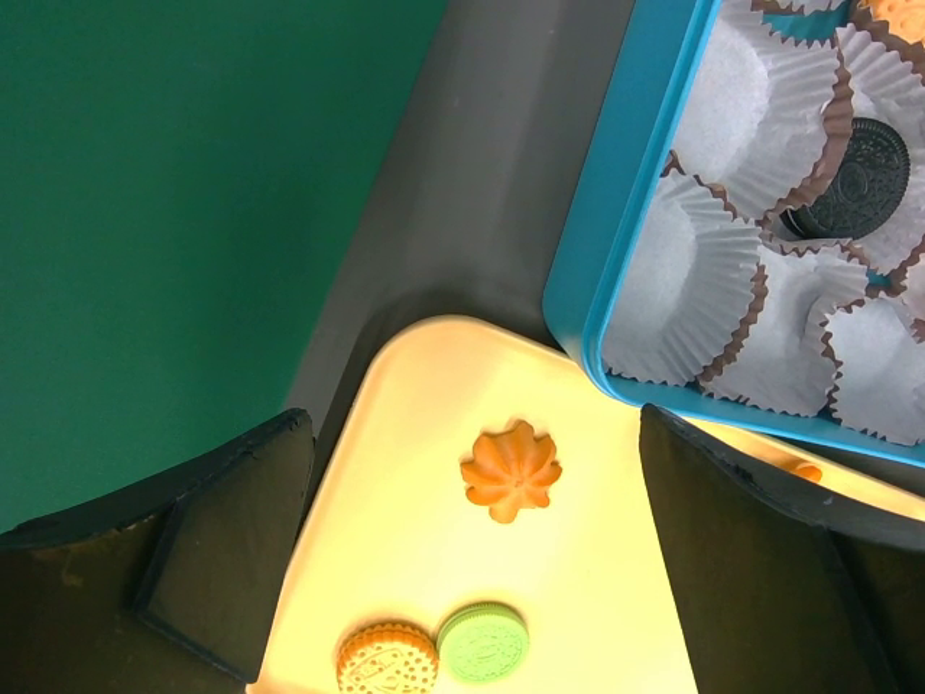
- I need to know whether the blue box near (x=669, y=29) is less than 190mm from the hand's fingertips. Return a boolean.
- true
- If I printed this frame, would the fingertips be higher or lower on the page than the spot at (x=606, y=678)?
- higher
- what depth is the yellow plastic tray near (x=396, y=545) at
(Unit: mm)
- 251mm
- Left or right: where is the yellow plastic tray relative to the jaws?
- left
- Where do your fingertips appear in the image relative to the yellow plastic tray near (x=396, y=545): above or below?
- above
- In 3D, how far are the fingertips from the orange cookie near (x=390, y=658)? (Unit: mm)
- 172mm
